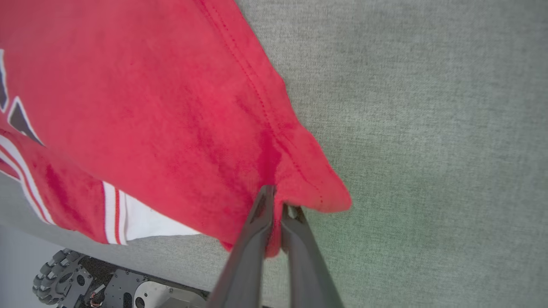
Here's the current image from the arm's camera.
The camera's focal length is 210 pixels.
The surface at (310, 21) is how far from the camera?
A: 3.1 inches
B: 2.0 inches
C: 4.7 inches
C
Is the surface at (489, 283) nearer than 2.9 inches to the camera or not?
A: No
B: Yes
A
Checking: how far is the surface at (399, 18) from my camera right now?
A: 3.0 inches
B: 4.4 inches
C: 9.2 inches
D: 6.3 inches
B
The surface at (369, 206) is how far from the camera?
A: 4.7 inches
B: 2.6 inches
A
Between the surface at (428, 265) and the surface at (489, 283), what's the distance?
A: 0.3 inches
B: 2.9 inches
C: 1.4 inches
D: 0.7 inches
C
